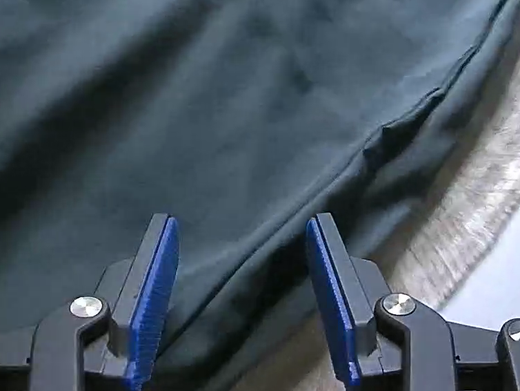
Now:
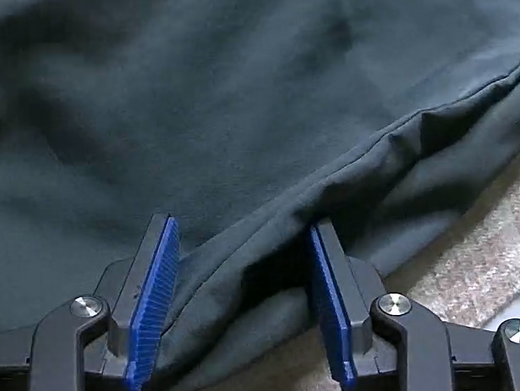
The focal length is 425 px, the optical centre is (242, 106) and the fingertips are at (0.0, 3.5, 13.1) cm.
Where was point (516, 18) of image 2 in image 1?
[440, 36]
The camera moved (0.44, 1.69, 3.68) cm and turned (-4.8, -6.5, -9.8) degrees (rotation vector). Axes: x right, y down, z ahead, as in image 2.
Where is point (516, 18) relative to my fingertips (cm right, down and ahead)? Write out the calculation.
In image 1: (440, 36)
Lens distortion: too large to triangulate
Depth ≈ 16.3 cm
Right of the camera ≈ 12.7 cm
Down from the camera ≈ -4.1 cm
Offset = (right, down, depth) - fingertips = (12.7, -4.1, 16.3) - (0.0, 3.5, 13.1) = (12.7, -7.6, 3.2) cm
Is that point where the fingertips would close? no
